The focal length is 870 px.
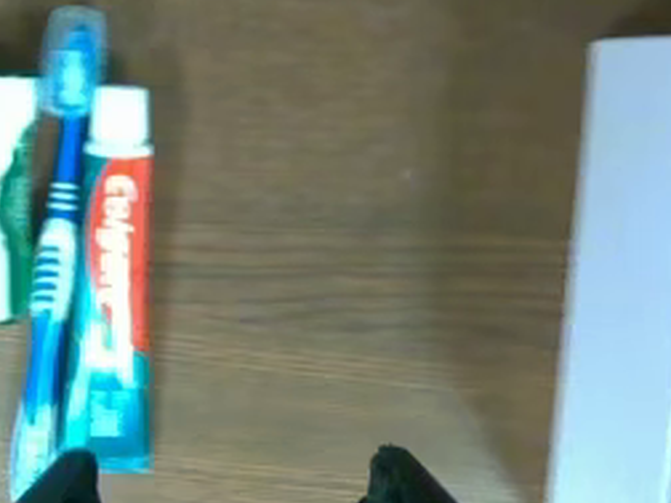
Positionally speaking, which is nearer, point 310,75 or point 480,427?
point 310,75

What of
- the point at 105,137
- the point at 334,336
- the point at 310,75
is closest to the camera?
the point at 105,137

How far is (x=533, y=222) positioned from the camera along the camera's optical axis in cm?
31.8

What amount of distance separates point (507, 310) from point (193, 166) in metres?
0.125

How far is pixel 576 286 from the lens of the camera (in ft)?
1.050

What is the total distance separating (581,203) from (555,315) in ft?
0.138

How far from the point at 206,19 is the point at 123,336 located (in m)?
0.115

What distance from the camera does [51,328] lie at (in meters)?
0.296

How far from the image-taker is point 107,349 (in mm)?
301

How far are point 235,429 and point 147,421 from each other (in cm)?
3.3

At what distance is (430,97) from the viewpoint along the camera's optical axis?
1.007 ft

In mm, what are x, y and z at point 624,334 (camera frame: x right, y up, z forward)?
(86, -24, 274)

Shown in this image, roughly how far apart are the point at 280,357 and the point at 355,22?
0.410 ft

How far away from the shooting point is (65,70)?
0.905 feet

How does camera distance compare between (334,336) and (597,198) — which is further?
(334,336)

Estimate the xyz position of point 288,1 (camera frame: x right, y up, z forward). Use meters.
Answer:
(-0.017, 0.088, 0.297)

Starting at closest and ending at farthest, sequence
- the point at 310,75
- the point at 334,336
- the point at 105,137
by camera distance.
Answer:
the point at 105,137, the point at 310,75, the point at 334,336

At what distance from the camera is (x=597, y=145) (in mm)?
302

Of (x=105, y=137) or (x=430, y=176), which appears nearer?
(x=105, y=137)

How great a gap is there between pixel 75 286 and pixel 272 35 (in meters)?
0.112

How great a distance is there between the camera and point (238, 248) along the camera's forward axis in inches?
12.38

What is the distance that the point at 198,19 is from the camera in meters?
0.297

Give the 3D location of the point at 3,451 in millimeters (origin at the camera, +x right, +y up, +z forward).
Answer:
(-128, -77, 327)
